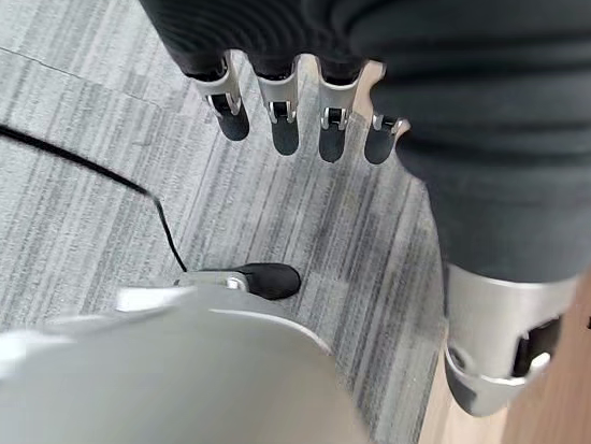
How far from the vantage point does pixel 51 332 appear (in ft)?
0.578

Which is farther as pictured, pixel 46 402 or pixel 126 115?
pixel 126 115

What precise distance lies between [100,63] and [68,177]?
203mm

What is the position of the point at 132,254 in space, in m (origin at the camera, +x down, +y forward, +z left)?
(0.054, 0.564, 0.267)

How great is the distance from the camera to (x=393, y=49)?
0.057 metres

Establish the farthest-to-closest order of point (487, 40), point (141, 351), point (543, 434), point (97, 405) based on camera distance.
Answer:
1. point (543, 434)
2. point (141, 351)
3. point (97, 405)
4. point (487, 40)

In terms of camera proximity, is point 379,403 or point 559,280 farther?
point 379,403

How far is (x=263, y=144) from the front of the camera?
0.615 m

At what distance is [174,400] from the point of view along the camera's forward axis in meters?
0.128

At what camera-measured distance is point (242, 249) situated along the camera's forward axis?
58.7cm

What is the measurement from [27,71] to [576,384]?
1.077 meters

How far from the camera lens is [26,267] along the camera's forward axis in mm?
542

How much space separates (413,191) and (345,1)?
0.625 metres

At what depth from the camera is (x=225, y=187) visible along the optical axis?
1.959 feet

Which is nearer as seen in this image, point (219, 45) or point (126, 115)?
point (219, 45)

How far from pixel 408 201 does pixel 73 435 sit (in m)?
0.612

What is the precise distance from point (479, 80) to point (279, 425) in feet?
0.447

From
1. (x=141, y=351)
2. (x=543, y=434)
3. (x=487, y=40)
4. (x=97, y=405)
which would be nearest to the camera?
(x=487, y=40)

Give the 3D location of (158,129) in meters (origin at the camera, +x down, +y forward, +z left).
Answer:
(-0.158, 0.596, 0.234)

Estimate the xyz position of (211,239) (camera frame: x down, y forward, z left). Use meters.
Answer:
(0.030, 0.583, 0.144)

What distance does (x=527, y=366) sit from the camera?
0.235ft

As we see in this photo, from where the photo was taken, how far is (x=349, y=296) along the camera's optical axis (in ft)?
1.974

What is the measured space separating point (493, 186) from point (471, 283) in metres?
0.023
